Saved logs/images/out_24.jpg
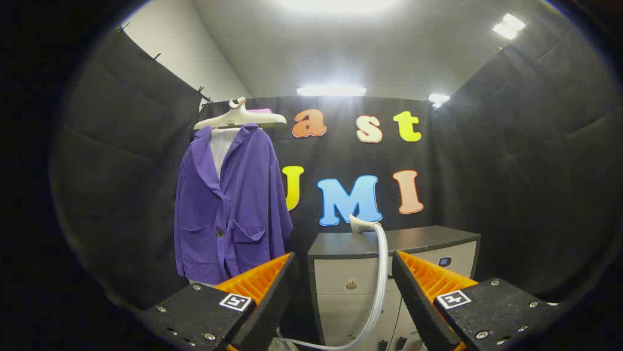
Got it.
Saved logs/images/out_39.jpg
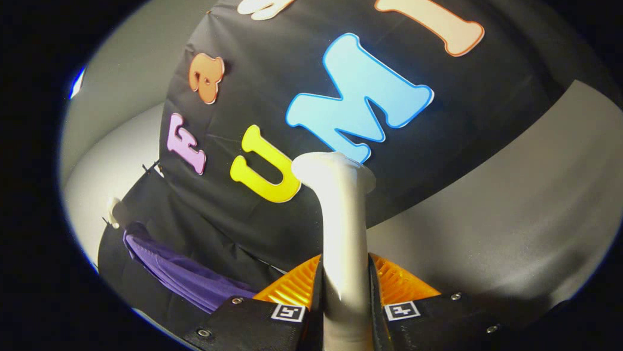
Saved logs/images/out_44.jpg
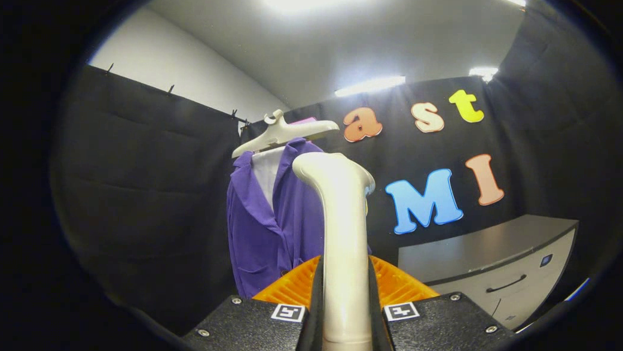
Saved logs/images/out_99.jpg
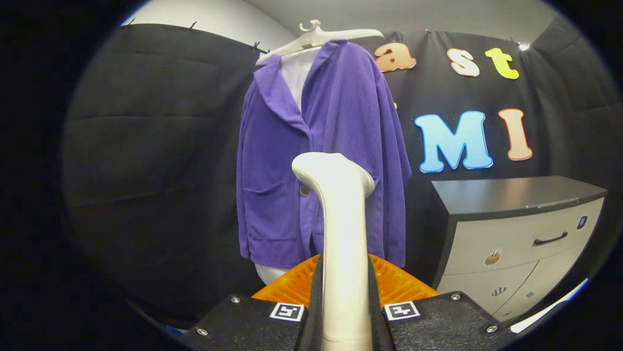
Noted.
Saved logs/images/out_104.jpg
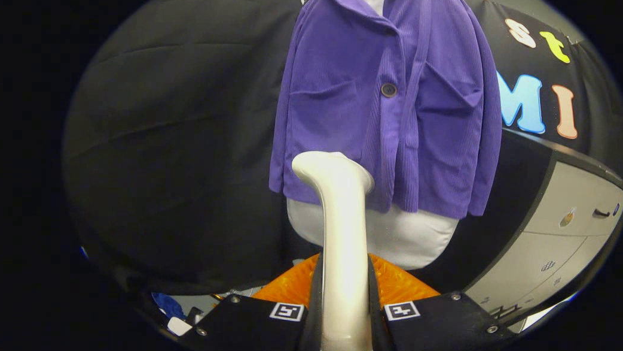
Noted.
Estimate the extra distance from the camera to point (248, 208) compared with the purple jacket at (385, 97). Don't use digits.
Seventy-one centimetres.
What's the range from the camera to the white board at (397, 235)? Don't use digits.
Twenty-six centimetres.
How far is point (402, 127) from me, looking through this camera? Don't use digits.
Twenty-two centimetres.
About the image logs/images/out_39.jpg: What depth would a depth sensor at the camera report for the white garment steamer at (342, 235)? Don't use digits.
Twelve centimetres.
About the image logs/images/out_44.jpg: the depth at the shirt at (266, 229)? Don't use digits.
Forty-six centimetres.
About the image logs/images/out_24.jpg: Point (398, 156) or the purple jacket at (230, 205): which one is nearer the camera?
The purple jacket at (230, 205).
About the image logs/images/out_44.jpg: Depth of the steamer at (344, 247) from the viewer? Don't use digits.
Twelve centimetres.
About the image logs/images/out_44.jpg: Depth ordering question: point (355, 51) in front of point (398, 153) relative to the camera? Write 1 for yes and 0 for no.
0
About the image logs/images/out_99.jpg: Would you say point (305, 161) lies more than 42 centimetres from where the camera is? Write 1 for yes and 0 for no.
0
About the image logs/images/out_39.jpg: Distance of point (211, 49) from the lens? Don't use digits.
Fifty-two centimetres.
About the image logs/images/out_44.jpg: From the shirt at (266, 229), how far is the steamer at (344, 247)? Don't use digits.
Thirty-eight centimetres.
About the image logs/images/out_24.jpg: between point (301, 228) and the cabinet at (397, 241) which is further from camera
Point (301, 228).
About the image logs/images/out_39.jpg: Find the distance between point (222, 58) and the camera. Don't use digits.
Fifty-three centimetres.
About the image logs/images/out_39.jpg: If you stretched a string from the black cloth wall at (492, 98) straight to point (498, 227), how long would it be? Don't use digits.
Forty centimetres.
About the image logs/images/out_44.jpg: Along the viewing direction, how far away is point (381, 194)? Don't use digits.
Ninety-two centimetres.
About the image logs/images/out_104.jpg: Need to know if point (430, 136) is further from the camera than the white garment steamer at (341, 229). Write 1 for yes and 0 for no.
1
